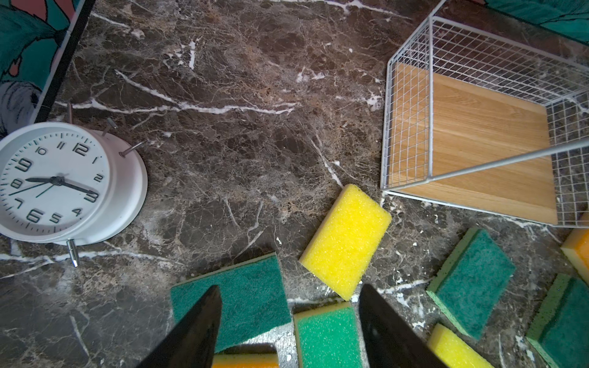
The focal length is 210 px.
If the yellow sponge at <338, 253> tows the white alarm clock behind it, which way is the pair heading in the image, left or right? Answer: Right.
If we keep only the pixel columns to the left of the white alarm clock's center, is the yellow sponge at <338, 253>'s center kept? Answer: No.
